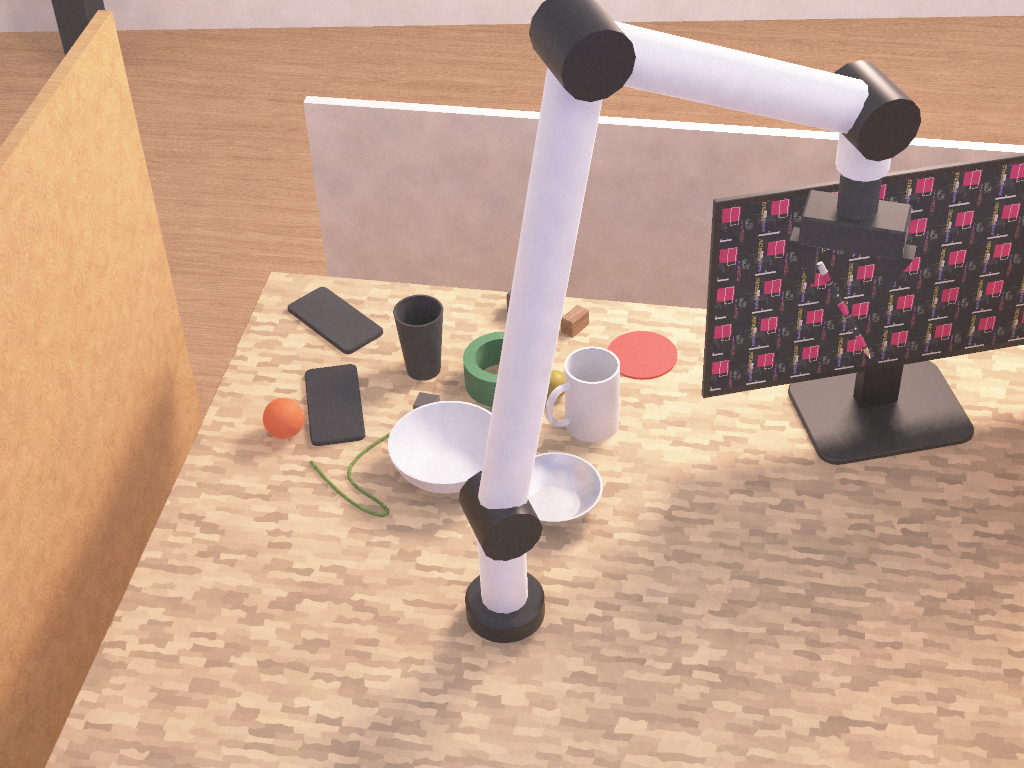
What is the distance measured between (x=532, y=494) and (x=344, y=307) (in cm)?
48.1

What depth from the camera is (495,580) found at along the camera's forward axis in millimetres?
1924

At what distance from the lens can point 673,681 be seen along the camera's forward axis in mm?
1923

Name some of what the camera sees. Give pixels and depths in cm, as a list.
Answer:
- bowl (440, 445): 222.2 cm
- phone (335, 320): 242.2 cm

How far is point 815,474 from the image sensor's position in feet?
7.107

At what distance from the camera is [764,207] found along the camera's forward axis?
1.961m

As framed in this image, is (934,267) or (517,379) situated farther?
(934,267)

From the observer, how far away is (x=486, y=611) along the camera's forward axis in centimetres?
196.6

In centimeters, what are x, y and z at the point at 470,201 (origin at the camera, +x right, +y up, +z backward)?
(-6.9, 30.5, -272.7)

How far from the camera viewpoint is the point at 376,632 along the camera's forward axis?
78.46 inches

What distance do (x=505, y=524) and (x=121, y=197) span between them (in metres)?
0.878

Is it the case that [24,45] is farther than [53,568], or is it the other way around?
[24,45]

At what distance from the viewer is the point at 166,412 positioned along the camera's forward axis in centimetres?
262.4

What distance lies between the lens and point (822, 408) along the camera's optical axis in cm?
224.5

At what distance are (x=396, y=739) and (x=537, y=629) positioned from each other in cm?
22.5

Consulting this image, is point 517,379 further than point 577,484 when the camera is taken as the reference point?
No

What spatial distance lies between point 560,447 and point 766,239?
424 millimetres

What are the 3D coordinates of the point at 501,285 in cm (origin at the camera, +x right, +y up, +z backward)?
(-1.8, 17.1, -283.8)
